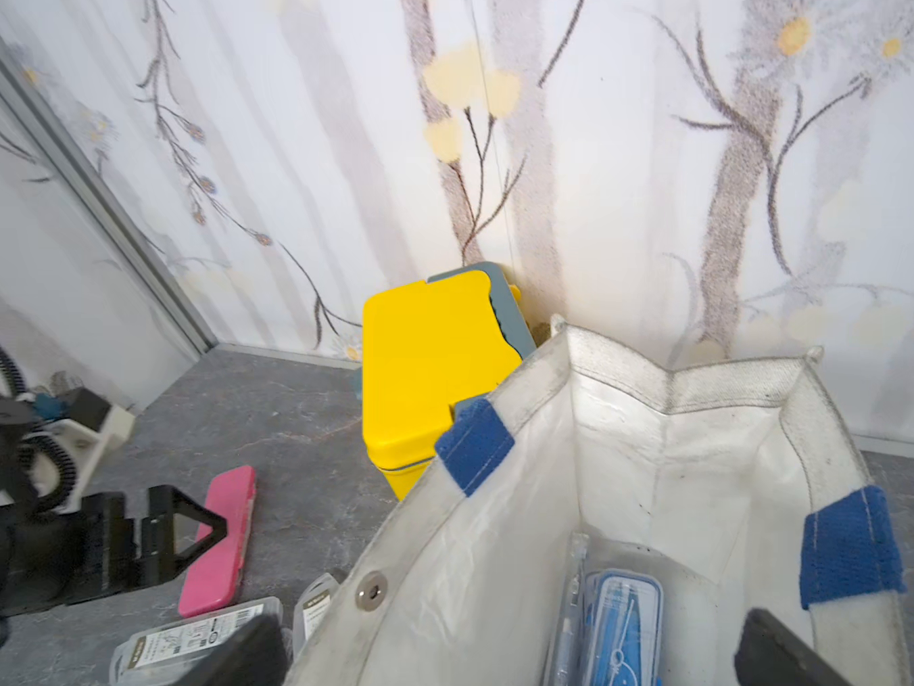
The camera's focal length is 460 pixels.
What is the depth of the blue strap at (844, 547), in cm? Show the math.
True size ~ 3.4 cm
Endpoints: (837, 501), (853, 595)
Size in the image = sqrt((853 - 837)**2 + (595 - 501)**2) = 95 px
Distance from the camera = focal length * true size / size in the image = 460 * 3.4 / 95 = 16.5 cm
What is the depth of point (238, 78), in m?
0.476
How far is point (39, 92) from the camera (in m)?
0.575
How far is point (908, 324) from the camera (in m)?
0.373
